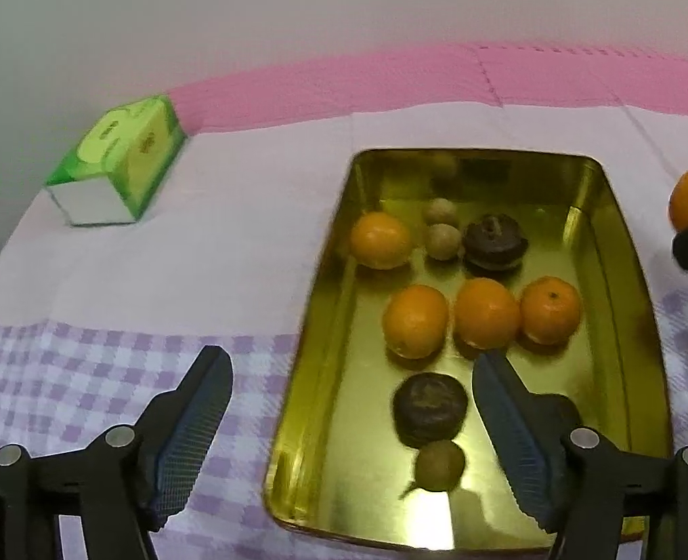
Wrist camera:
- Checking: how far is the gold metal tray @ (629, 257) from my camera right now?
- 0.196 metres.
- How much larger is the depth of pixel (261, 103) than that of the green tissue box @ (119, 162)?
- 0.123 metres.
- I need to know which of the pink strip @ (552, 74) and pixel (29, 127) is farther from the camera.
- Pixel (29, 127).
